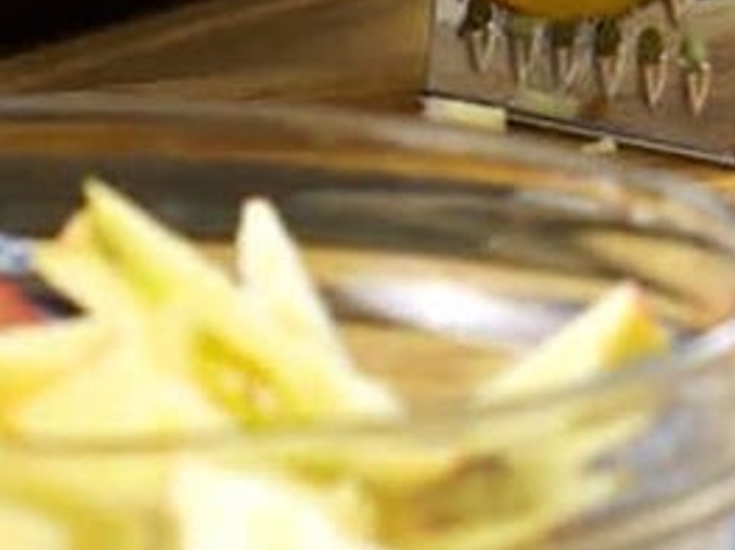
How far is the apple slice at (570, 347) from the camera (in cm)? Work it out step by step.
Opposite edges: (487, 399), (650, 305)
True span ≈ 2.7 cm
Apparent span = √((650 - 487)² + (399 - 305)²) = 188 px
Focal length ≈ 9550 px
Depth = focal length × true span / apparent span = 9550 × 2.7 / 188 = 137.2 cm
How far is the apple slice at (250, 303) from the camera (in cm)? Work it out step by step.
Opposite edges: (86, 189), (391, 409)
True span ≈ 5.3 cm
Apparent span = √((391 - 86)² + (409 - 189)²) = 376 px
Depth = focal length × true span / apparent span = 9550 × 5.3 / 376 = 134.6 cm
